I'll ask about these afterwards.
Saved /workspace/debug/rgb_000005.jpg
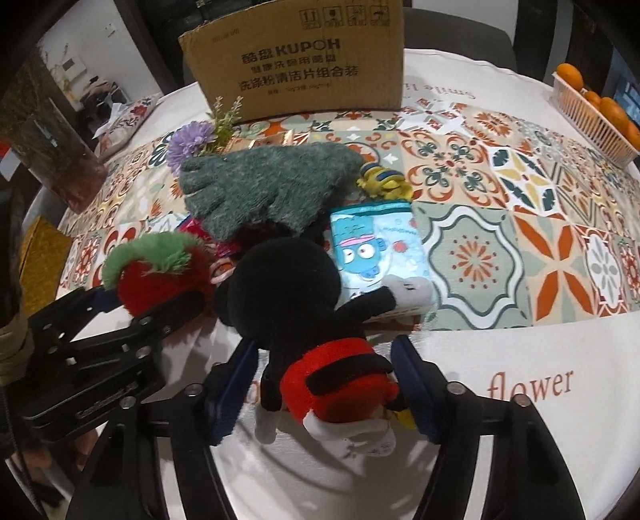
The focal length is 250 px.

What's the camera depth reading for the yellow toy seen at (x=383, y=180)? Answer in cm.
14.0 cm
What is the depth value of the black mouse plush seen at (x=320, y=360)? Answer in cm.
8.3 cm
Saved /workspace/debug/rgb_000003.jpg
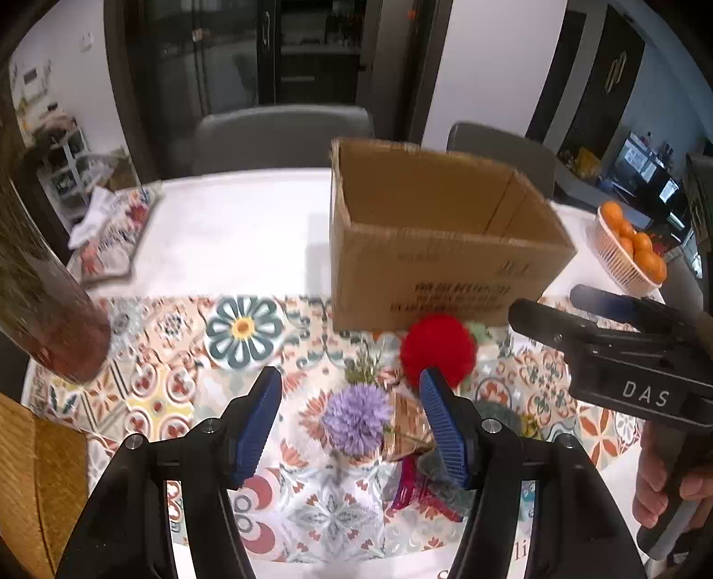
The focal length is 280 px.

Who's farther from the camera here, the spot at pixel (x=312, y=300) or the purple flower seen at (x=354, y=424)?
the spot at pixel (x=312, y=300)
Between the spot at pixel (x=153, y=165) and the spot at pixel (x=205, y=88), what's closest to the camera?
the spot at pixel (x=205, y=88)
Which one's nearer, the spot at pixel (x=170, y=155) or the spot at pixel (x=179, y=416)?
the spot at pixel (x=179, y=416)
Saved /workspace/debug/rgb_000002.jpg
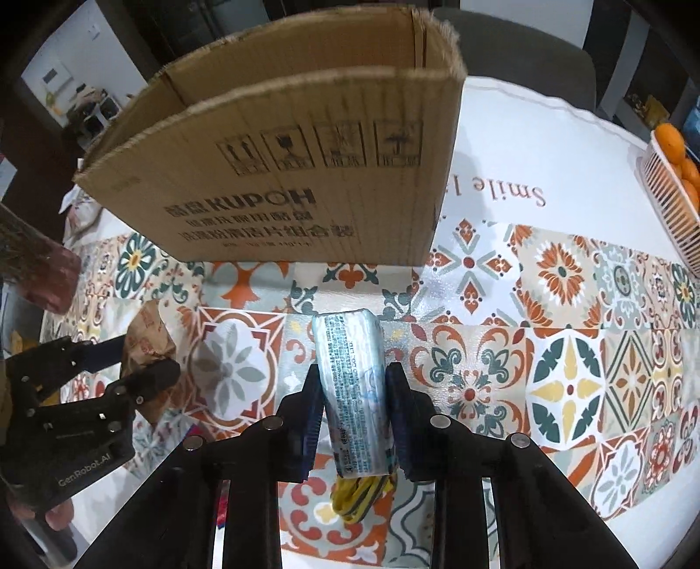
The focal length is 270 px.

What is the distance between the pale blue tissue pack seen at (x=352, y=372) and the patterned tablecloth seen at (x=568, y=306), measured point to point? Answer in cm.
19.4 cm
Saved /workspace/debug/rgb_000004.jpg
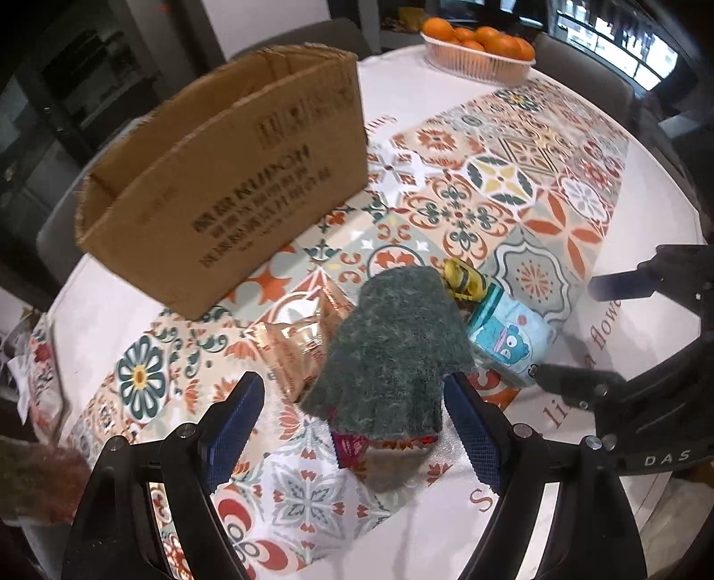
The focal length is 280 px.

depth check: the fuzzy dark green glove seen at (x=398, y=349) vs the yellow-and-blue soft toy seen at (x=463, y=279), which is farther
the yellow-and-blue soft toy
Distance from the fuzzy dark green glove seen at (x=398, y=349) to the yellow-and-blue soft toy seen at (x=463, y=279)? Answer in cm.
7.6 cm
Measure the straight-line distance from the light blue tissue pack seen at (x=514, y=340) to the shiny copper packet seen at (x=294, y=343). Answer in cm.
16.0 cm
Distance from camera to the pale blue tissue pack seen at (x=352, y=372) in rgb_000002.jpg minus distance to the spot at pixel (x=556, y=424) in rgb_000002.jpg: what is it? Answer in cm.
-4.3 cm
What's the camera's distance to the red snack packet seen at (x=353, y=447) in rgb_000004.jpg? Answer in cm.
16.5 cm
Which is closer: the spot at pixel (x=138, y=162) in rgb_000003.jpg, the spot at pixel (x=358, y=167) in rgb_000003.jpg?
the spot at pixel (x=358, y=167) in rgb_000003.jpg
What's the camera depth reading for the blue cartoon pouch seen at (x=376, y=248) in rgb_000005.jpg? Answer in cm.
13.6 cm
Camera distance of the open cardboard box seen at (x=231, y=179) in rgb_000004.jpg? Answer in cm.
16.0 cm
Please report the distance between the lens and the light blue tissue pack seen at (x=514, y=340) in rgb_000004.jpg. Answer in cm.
17.5 cm
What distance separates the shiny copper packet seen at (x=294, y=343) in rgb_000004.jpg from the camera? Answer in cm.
18.8 cm
